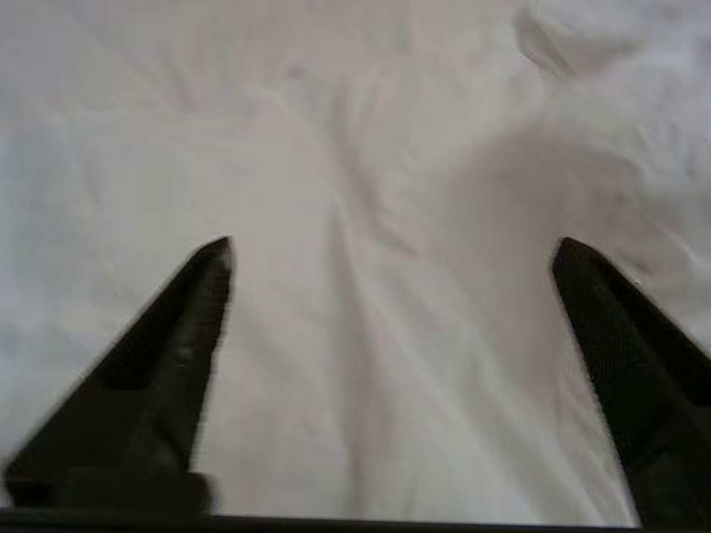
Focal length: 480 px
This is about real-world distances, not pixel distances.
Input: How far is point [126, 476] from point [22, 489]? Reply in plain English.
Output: distance from point [126, 476] to point [22, 489] is roughly 14 millimeters
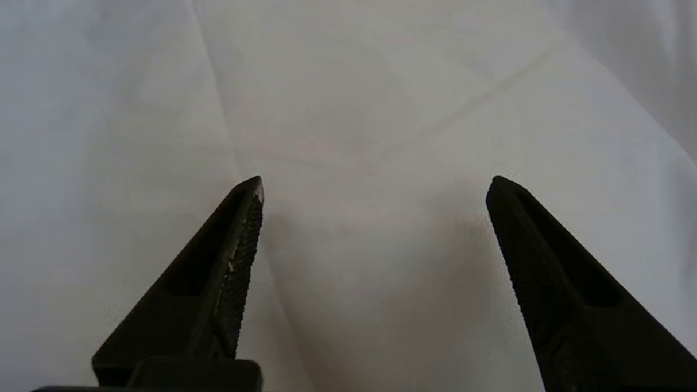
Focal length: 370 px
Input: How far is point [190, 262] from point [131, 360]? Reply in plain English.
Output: distance from point [190, 262] to point [131, 360] is roughly 27 millimeters
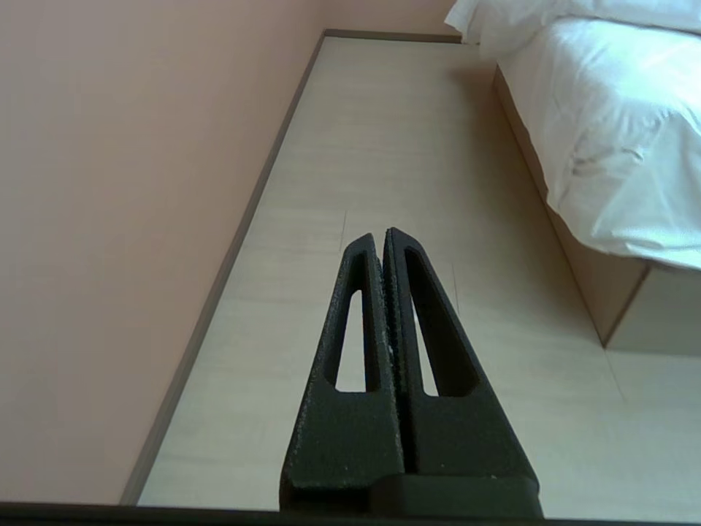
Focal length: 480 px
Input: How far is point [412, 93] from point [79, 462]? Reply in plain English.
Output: distance from point [412, 93] to point [79, 462] is roughly 1888 millimeters
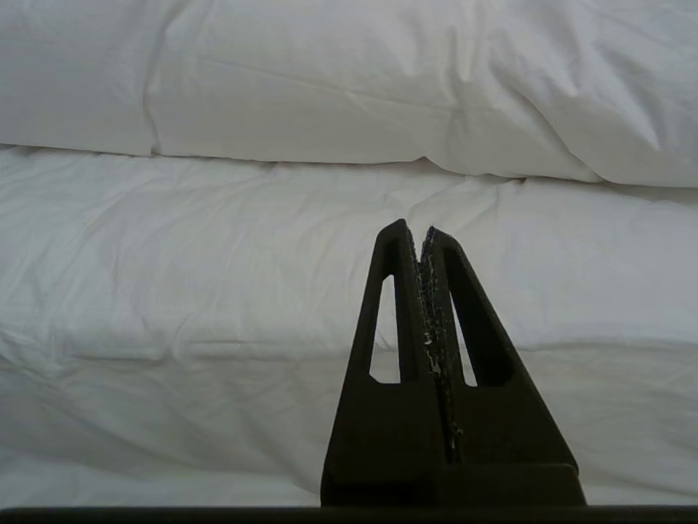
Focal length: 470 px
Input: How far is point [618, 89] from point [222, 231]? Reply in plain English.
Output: distance from point [618, 89] to point [222, 231] is roughly 350 millimeters
